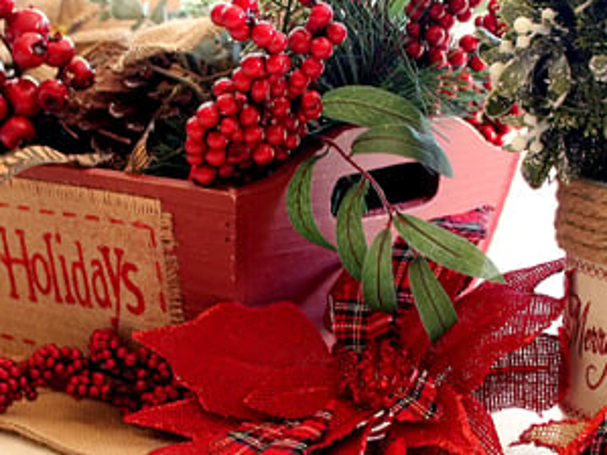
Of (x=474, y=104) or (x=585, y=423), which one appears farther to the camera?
(x=474, y=104)

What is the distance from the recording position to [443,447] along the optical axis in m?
0.58

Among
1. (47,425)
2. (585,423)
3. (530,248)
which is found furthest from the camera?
(530,248)

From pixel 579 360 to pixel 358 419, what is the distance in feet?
0.42

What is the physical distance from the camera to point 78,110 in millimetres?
719

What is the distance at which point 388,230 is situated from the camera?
23.8 inches

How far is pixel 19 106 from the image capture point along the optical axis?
72 centimetres

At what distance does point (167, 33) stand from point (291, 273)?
0.18 metres

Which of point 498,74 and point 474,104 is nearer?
point 498,74

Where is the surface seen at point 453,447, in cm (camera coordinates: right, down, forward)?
(8, 12, 57)

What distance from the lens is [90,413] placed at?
2.30 ft

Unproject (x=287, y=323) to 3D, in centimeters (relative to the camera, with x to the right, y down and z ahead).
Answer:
(-1, 6, 64)

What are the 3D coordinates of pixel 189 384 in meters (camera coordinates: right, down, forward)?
(-0.07, 0.09, 0.62)

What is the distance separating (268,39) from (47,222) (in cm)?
23

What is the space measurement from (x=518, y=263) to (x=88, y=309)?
49cm

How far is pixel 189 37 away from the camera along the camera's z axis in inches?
27.2

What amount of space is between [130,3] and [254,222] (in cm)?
28

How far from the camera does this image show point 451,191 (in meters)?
0.78

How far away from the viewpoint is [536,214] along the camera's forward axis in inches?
48.6

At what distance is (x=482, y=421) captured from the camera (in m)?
0.59

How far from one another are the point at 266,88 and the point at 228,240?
0.33 ft

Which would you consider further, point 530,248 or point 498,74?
point 530,248

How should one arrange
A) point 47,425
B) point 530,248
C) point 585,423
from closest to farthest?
point 585,423, point 47,425, point 530,248
